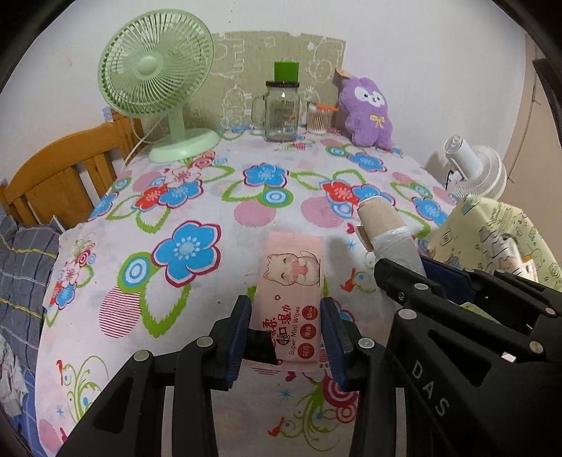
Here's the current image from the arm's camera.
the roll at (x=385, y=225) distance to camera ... 13.7 centimeters
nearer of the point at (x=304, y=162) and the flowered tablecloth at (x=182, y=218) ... the flowered tablecloth at (x=182, y=218)
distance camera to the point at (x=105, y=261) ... 20.3 centimeters
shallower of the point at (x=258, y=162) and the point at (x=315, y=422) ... the point at (x=315, y=422)
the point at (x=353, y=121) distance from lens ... 44.6 centimeters
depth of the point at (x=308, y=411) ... 12.4 centimeters
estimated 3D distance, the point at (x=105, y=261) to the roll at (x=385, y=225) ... 30.2 centimeters
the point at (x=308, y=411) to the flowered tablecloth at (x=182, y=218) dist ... 25.6 centimeters
